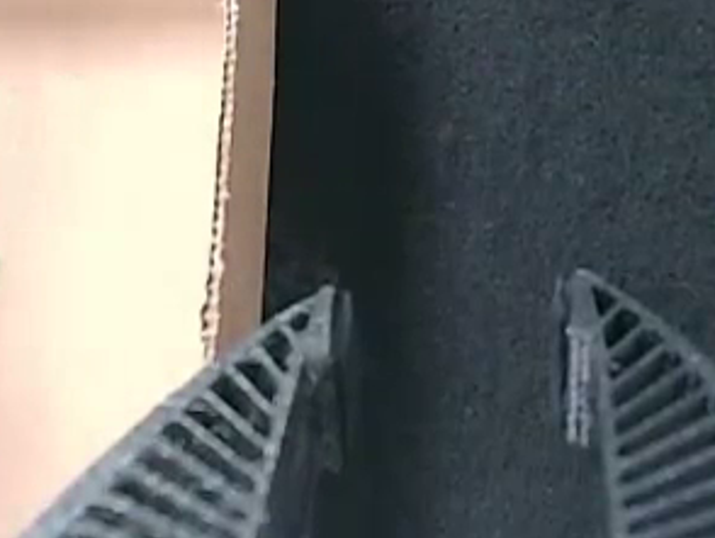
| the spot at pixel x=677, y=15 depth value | 22 cm |
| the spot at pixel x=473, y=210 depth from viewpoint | 21 cm |
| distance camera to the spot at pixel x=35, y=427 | 20 cm |
